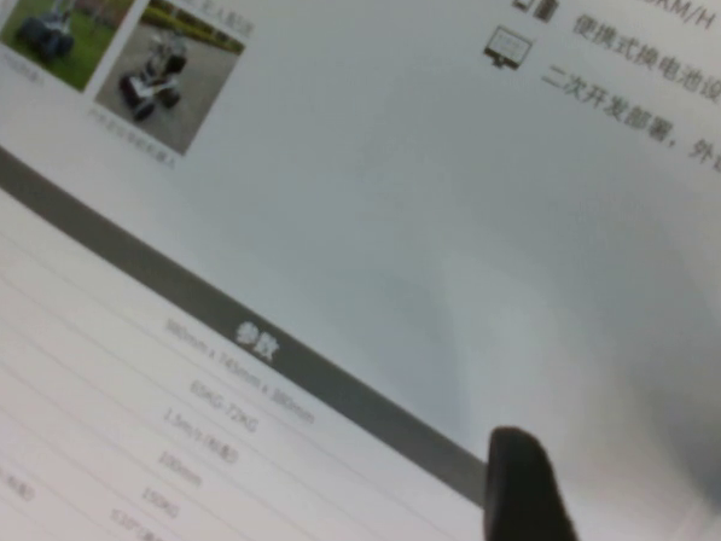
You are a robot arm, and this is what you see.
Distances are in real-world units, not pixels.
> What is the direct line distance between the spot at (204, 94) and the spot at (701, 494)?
124 mm.
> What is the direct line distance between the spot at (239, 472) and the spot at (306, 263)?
44 mm.
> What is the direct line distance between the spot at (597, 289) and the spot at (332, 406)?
55 mm.
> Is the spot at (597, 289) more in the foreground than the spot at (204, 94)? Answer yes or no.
Yes.
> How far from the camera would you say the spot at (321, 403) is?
144 mm.
